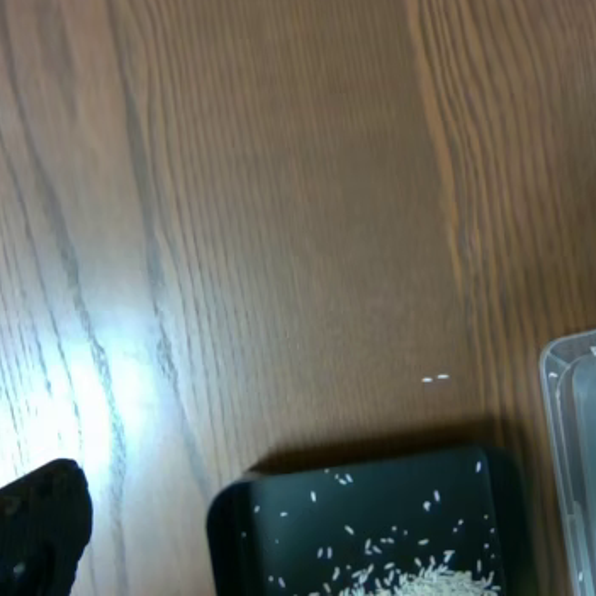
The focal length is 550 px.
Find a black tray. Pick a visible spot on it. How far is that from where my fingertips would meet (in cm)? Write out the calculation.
Where the fingertips would meet: at (341, 487), depth ~ 9.5 cm
Black tray: at (360, 505), depth ~ 36.1 cm
Ahead = object depth - fingertip depth = 36.1 - 9.5 = 26.6 cm
Right of the fingertips ~ 1.0 cm
Down from the fingertips ~ 10.6 cm
Total distance = sqrt(ahead**2 + right**2 + down**2) = sqrt(26.6**2 + 1.0**2 + 10.6**2) = 28.7 cm
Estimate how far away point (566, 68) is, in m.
0.371
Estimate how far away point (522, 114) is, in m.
0.370
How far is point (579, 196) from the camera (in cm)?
37.1
